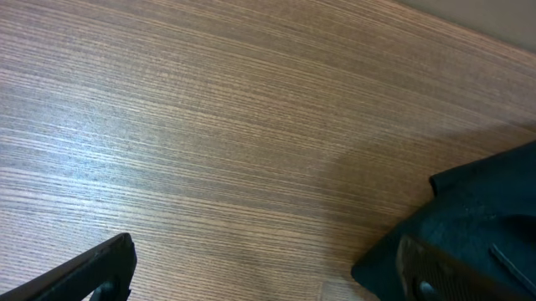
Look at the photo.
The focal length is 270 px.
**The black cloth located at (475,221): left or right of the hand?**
Right.

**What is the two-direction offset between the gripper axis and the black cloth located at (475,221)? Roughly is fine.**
6 inches right; 3 inches down.

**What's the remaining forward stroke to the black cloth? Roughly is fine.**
4 inches.

